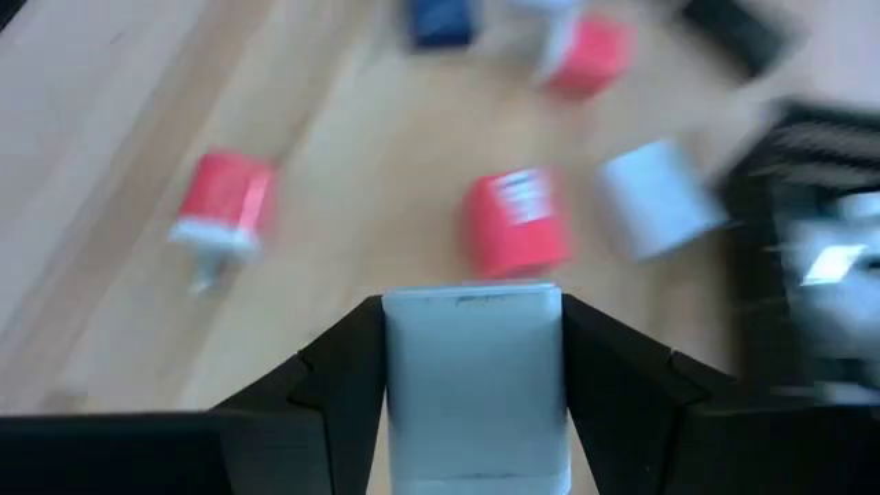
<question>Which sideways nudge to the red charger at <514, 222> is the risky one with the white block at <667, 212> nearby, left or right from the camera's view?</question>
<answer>right</answer>
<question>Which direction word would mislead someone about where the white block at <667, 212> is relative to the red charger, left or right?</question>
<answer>left</answer>
